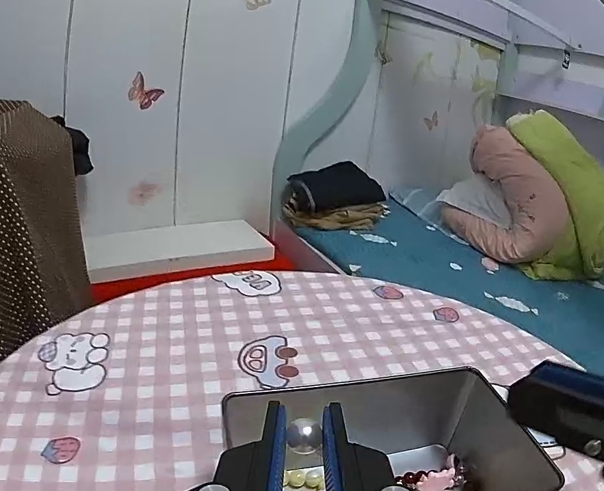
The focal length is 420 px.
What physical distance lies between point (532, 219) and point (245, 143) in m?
1.04

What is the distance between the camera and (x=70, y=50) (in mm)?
1115

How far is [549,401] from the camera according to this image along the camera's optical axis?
0.11 metres

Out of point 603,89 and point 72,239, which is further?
point 603,89

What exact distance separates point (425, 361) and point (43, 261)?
684mm

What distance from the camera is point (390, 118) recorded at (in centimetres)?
171.4

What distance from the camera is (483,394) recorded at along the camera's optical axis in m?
0.21

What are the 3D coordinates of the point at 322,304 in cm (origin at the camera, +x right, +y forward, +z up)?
(2.0, 41.0, -5.8)

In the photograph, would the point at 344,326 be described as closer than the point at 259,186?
Yes

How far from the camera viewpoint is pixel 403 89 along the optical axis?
5.533 ft

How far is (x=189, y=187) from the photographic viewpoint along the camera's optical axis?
1.49 meters

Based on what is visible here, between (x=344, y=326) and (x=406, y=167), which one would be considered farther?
(x=406, y=167)

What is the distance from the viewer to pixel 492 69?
1.83 meters

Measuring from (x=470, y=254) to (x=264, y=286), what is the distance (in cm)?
115.4

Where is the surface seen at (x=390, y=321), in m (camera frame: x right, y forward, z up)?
(0.084, 0.390, -0.072)

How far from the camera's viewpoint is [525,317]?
1.02m

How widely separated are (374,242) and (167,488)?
122.7 cm

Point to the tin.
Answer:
[508, 431]
